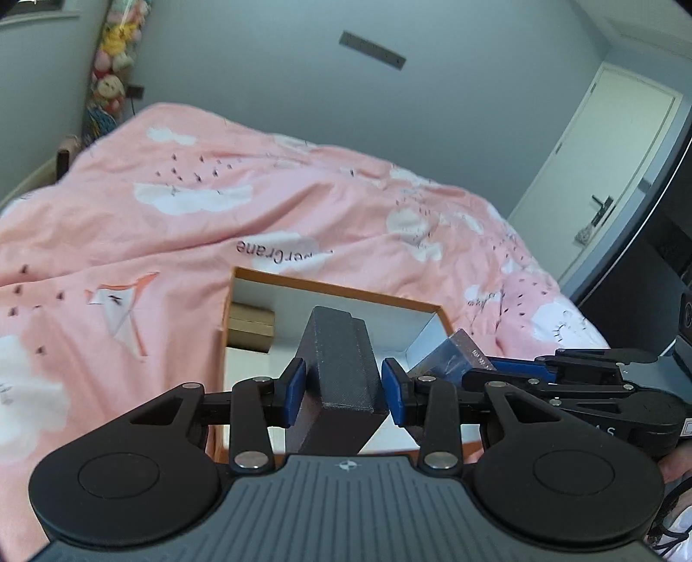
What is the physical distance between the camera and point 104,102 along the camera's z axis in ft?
3.991

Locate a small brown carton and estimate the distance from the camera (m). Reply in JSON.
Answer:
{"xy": [251, 324], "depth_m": 0.381}

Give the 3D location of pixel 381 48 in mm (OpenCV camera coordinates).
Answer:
(206, -1459, 1559)

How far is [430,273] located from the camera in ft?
2.411

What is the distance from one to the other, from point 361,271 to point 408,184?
72.6 cm

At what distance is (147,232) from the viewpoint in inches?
15.69

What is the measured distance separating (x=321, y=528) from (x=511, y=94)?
8.478ft

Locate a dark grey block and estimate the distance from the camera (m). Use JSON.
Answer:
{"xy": [340, 359], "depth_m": 0.147}

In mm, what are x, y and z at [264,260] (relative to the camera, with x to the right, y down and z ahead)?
(-139, -48, 528)

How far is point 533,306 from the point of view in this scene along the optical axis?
1.970ft

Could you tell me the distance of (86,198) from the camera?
35.9cm

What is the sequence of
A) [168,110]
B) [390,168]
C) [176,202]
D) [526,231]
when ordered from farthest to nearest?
1. [526,231]
2. [390,168]
3. [168,110]
4. [176,202]

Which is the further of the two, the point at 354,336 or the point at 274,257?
the point at 274,257

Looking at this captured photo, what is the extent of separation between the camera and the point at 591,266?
5.873 ft

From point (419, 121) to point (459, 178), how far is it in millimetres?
571

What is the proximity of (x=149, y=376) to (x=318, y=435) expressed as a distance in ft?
0.876

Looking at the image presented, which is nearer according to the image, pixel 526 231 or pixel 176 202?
pixel 176 202

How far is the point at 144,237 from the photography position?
394 mm

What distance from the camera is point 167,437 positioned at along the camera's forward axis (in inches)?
2.50

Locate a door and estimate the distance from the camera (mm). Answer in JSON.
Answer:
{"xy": [606, 172], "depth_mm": 1653}
